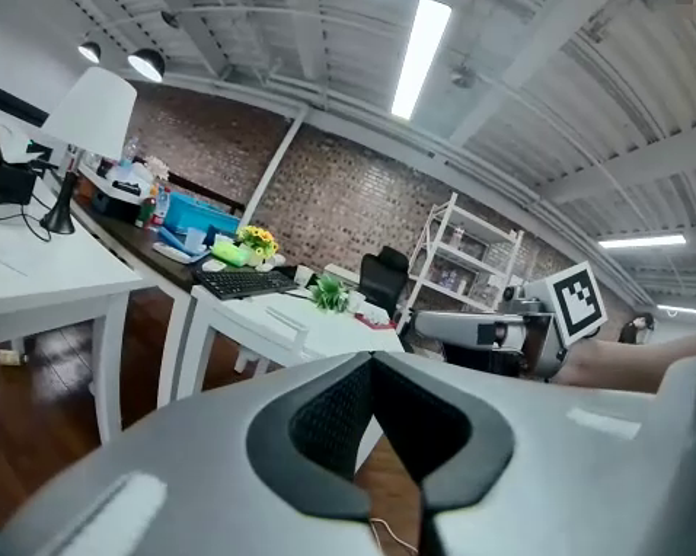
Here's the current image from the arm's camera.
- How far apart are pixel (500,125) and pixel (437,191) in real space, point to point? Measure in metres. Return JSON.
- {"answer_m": 1.147}
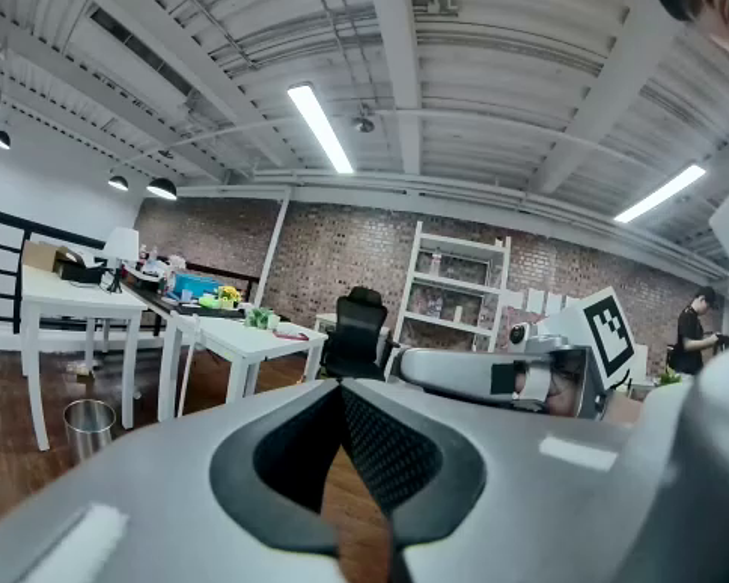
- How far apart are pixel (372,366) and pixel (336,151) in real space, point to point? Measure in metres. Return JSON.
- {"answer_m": 2.106}
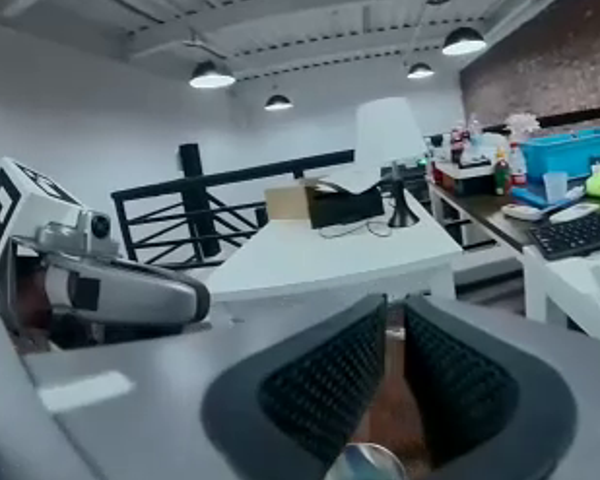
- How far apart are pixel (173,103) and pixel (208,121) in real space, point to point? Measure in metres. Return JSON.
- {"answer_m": 0.879}
